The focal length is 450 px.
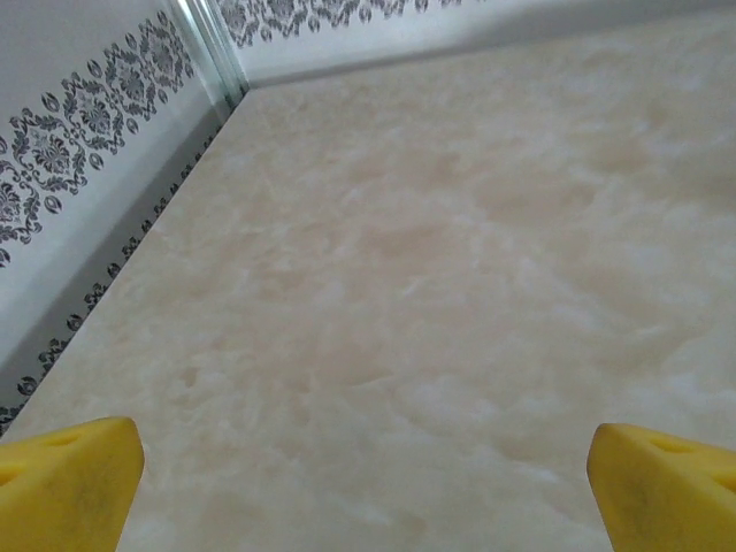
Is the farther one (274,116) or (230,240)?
(274,116)

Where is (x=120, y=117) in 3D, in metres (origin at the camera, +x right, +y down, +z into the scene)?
(-0.226, -0.152, 0.421)

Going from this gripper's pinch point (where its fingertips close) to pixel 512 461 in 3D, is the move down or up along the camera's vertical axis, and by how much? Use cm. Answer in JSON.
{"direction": "down", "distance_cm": 3.9}

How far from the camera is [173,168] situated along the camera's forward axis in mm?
485

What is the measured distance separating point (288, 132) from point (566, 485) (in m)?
0.367

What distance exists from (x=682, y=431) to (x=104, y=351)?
31.2cm

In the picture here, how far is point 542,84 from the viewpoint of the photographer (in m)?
0.373

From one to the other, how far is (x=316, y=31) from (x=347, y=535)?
0.494m

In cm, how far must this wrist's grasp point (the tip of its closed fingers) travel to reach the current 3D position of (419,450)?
11.1

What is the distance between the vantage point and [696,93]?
1.026ft

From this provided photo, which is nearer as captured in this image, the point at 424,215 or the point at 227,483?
the point at 227,483

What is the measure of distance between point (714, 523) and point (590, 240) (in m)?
0.209

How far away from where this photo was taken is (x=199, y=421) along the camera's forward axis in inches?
9.21

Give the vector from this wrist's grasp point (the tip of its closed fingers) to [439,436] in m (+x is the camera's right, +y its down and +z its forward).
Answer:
(0.034, 0.034, 0.103)

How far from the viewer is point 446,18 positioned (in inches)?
18.08

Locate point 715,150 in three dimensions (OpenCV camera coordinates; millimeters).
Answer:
(216, -79, 271)

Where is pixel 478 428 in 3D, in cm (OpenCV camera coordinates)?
(5.1, 6.4, 19.5)

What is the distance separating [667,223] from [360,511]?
0.217m

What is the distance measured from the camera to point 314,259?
297mm

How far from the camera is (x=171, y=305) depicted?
30.2cm

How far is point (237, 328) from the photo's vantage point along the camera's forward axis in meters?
0.272

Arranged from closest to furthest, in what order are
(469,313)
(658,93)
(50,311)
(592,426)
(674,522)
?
(674,522) → (592,426) → (469,313) → (658,93) → (50,311)

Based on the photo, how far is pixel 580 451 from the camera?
17.8 cm

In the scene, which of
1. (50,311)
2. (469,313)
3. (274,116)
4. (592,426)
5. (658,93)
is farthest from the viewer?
(274,116)

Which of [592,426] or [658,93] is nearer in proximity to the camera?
[592,426]

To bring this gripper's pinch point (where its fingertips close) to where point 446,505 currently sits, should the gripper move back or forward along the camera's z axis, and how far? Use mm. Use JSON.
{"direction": "forward", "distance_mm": 84}

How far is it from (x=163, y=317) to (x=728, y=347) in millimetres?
304
